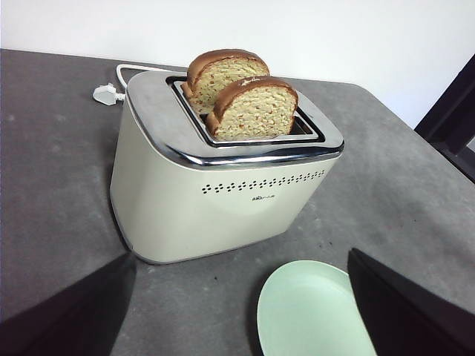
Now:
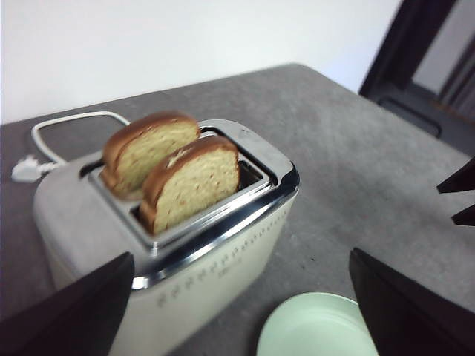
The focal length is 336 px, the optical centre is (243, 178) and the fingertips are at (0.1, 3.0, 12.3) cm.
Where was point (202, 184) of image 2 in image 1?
[261, 116]
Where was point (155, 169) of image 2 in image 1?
[230, 85]
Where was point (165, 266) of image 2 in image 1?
[217, 159]
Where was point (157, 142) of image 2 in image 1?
[233, 73]
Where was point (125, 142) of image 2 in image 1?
[210, 61]
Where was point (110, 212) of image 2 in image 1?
[185, 110]
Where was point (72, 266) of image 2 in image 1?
[150, 130]
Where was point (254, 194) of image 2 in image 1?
[302, 141]
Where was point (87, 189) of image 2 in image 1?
[170, 90]
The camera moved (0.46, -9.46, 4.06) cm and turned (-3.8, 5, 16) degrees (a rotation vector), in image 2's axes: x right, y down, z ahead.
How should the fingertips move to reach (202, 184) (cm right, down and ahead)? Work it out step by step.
Match in image 1: (261, 116)
Lens distortion: small
Without the rotation = (261, 116) rotated by (3.8, -5, -16) degrees = (211, 94)
Parallax in y = 94 - 184 = -90 px
Pixels from centre = 94 - 178 = -84 px
Depth = (focal length * move down - pixels from centre * move ahead) / parallax = (336 * (-9.46) - (-84) * 4.06) / (-90) = (-3178.56 - (-341.04)) / (-90) = -2837.52 / (-90) = 31.5 cm
Right of the camera = (x - centre x) * depth / focal length = (202 - 243) * 31.5 / 336 = -3.8 cm
Down from the camera = (y - centre y) * depth / focal length = (184 - 178) * 31.5 / 336 = 0.6 cm
From the fingertips = (right, down, depth) - fingertips = (-3.8, 0.6, 31.5) - (0.1, 3.0, 12.3) = (-3.9, -2.4, 19.2) cm
If I closed now, would that point be between the fingertips? no
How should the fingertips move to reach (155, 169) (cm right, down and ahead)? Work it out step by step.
Match in image 1: (230, 85)
Lens distortion: small
Without the rotation = (230, 85) rotated by (3.8, -5, -16) degrees = (171, 71)
Parallax in y = 71 - 169 = -98 px
Pixels from centre = 71 - 178 = -107 px
Depth = (focal length * move down - pixels from centre * move ahead) / parallax = (336 * (-9.46) - (-107) * 4.06) / (-98) = (-3178.56 - (-434.42)) / (-98) = -2744.14 / (-98) = 28.0 cm
Right of the camera = (x - centre x) * depth / focal length = (155 - 243) * 28.0 / 336 = -7.3 cm
Down from the camera = (y - centre y) * depth / focal length = (169 - 178) * 28.0 / 336 = -0.8 cm
From the fingertips = (right, down, depth) - fingertips = (-7.3, -0.8, 28.0) - (0.1, 3.0, 12.3) = (-7.4, -3.8, 15.7) cm
If I closed now, would that point be between the fingertips? no
